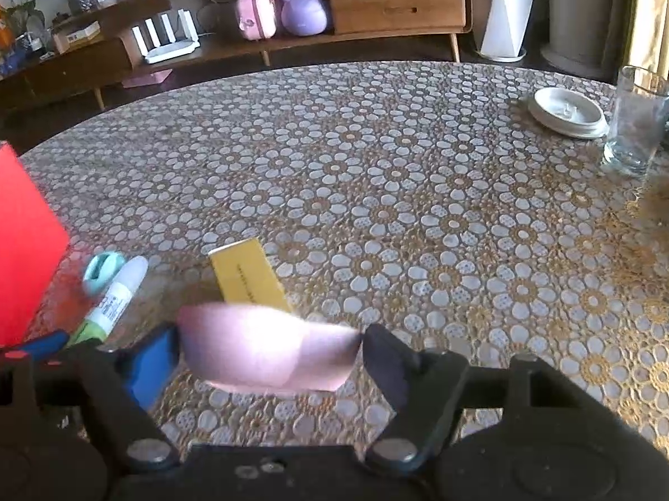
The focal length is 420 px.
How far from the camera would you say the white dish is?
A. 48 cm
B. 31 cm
B. 31 cm
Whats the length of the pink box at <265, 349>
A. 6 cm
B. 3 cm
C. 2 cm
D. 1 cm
A. 6 cm
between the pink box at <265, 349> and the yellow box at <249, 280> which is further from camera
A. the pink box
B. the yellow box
B. the yellow box
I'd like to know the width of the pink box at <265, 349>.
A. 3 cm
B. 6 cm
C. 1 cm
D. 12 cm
A. 3 cm
